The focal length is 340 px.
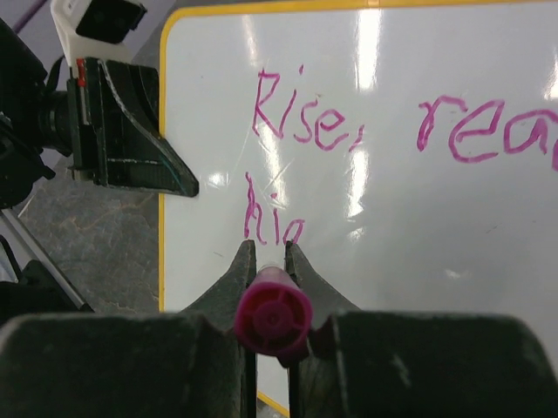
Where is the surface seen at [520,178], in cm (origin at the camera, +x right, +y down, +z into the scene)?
(10.6, -1.4, 14.7)

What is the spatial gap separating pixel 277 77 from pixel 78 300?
0.402m

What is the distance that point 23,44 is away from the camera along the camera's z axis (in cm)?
28.7

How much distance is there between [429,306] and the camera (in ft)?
0.584

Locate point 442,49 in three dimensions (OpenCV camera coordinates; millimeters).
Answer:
(76, -74, 156)

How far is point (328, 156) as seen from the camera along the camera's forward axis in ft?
0.651

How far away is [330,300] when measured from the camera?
8.7 cm

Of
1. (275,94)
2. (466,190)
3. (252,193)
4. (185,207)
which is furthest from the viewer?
(185,207)

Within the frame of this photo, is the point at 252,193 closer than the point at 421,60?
No

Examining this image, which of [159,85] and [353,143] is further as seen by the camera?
[159,85]

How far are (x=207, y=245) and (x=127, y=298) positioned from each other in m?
0.199

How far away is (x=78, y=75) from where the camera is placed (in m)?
0.262

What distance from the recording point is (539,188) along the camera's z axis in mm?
143

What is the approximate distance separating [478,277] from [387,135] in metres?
0.082

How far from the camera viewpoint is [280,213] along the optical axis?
226mm

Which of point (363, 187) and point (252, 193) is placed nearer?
point (363, 187)

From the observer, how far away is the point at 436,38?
15.6cm

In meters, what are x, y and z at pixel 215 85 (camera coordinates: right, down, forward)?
(-0.043, -0.086, 0.236)

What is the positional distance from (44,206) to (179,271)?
41.1 centimetres

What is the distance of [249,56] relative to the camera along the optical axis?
216 millimetres

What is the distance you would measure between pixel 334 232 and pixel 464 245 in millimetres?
70

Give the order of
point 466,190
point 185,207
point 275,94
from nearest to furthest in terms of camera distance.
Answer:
point 466,190 < point 275,94 < point 185,207

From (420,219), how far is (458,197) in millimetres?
21
